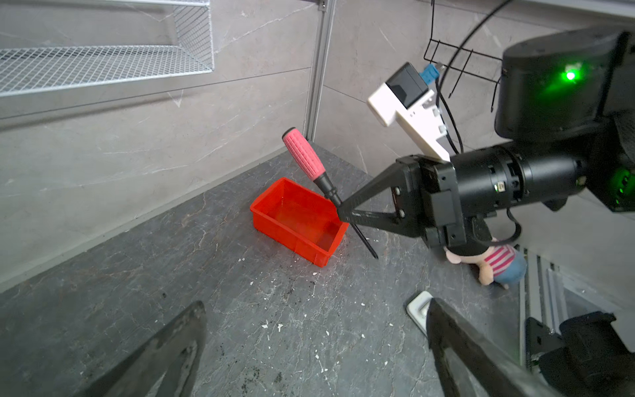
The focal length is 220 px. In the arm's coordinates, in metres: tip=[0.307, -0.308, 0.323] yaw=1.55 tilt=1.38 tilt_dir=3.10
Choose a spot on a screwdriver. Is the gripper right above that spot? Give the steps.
Screwdriver: at (305, 156)
Spot straight below the gripper: below the image
Offset right in the image ≈ -0.008 m
Offset up in the image ≈ 0.155 m
Image right, in the arm's axes = (cos(yaw), sin(yaw)) = (cos(1.55), sin(1.55)) = (0.021, 1.000)
Image up, in the arm's axes = (-sin(yaw), cos(yaw)) = (-1.000, 0.021)
Move = offset right × image right + offset up × image up = -0.008 × (0.021, 1.000) + 0.155 × (-1.000, 0.021) = (-0.155, -0.005) m
Goal = tip + move = (0.307, -0.308) + (-0.155, -0.005) = (0.152, -0.313) m
Distance to move = √((-0.155)² + (-0.005)²) = 0.155 m
Lined up (within 0.02 m)? 0.155 ≥ 0.02, so no
